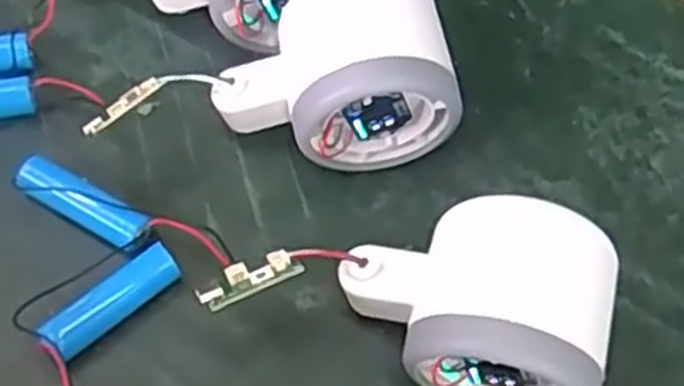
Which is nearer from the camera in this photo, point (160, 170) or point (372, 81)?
point (372, 81)

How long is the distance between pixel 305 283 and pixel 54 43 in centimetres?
13.9

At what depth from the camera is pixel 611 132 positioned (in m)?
0.351

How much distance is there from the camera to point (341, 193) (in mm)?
332

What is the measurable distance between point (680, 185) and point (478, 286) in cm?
10.8

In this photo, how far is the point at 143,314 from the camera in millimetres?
308

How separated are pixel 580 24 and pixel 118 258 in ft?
0.684

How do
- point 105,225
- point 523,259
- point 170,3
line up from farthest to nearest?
point 170,3 → point 105,225 → point 523,259

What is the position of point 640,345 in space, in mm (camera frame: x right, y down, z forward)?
(103, 53, 313)

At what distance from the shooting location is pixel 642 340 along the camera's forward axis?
31.5 cm

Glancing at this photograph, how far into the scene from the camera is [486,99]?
35.4cm

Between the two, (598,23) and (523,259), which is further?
(598,23)

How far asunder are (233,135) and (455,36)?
103mm

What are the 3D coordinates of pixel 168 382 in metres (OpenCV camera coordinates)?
(-0.058, 0.063, 0.301)

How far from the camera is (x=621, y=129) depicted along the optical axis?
1.155ft

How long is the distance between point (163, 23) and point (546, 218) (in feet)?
0.579

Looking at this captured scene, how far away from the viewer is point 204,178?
13.07 inches

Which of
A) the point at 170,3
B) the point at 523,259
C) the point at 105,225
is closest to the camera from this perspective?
the point at 523,259

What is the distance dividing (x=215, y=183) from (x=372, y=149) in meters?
0.059

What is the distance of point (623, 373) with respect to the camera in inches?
12.12

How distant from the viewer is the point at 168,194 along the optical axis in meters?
0.329

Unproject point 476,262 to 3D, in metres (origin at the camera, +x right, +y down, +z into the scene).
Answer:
(0.042, 0.022, 0.283)
